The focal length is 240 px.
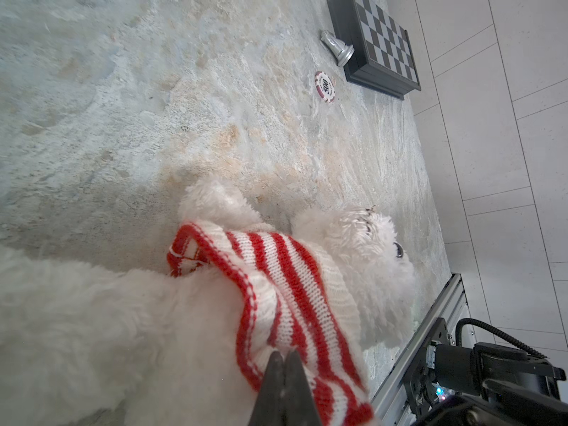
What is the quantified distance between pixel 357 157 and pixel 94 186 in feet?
1.08

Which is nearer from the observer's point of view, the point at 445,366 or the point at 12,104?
the point at 12,104

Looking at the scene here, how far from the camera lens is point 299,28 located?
0.33 metres

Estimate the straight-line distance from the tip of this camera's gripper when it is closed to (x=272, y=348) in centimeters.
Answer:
1.1

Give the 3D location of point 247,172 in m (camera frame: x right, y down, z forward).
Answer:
(-0.035, -0.035, 0.228)

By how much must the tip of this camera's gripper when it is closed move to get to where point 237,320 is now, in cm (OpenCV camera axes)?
(-2.0, -1.0, 1.5)

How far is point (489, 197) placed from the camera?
57.3cm

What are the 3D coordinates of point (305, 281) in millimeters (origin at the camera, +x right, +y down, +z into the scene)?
(12, 36, 131)

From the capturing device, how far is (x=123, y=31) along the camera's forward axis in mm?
179

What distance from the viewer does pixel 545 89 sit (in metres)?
0.49

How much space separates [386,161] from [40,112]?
17.75 inches

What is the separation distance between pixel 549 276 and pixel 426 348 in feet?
1.24

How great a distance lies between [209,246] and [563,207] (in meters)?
0.72

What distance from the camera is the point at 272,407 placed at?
0.204ft

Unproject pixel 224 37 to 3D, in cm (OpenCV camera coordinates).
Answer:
(-5.8, -15.9, 24.1)

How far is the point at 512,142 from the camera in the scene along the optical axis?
1.751 feet

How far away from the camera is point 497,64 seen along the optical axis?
534 millimetres

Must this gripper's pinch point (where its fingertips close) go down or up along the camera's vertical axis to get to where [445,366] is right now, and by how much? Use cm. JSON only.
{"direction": "down", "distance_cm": 16.5}

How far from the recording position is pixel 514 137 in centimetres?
53.0

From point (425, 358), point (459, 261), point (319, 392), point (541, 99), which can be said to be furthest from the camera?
point (459, 261)

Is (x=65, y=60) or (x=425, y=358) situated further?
(x=425, y=358)

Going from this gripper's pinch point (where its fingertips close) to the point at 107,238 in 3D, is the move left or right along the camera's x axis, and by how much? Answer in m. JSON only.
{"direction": "left", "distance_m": 0.108}

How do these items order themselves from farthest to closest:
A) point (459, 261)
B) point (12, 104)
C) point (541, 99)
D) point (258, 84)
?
point (459, 261) → point (541, 99) → point (258, 84) → point (12, 104)

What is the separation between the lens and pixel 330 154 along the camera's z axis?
0.33 m

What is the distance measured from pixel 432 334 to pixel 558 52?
55.9 cm

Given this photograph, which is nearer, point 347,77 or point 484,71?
point 347,77

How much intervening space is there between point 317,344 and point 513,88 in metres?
0.69
